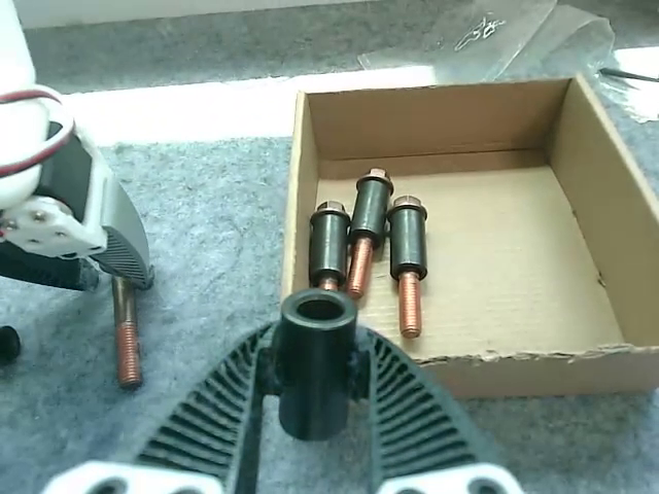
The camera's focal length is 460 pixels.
distance from camera to the black sleeve near x=316, y=364:
109 mm
the cardboard box near x=443, y=117 depth value:
265 mm
nearest pick (pixel x=240, y=461, pixel x=543, y=201):
pixel x=240, y=461
Distance (the cardboard box near x=443, y=117, the black sleeve near x=316, y=364):
197 mm
